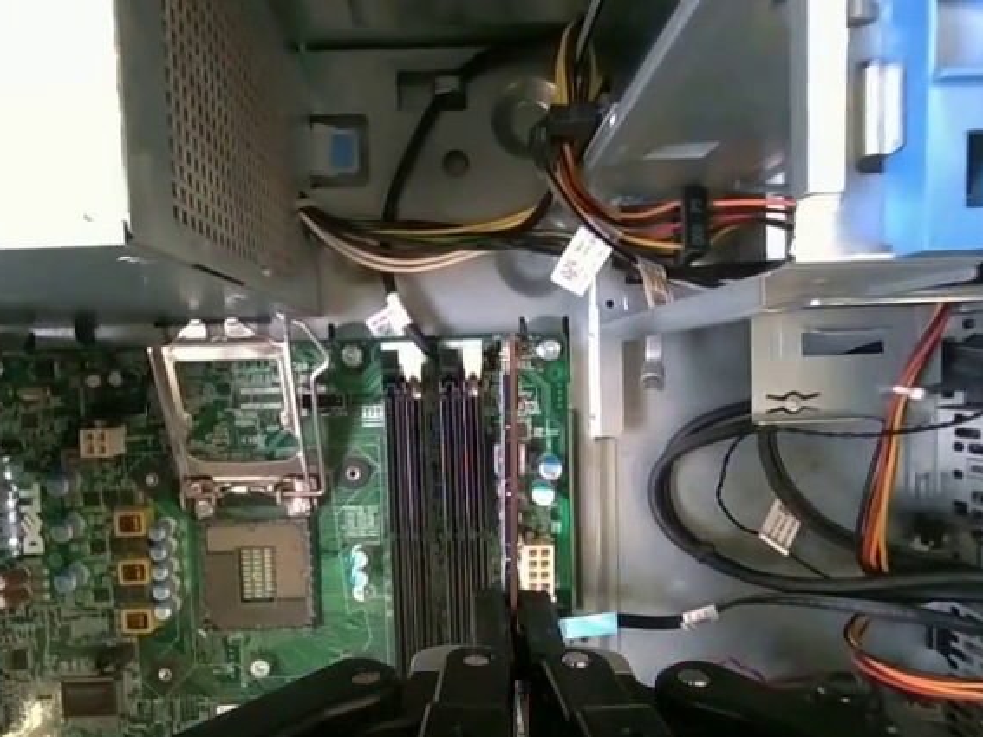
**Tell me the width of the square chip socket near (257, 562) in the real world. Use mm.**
41 mm

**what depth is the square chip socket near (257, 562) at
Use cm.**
25.7 cm

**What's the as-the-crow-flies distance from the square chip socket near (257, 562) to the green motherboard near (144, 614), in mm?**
45 mm

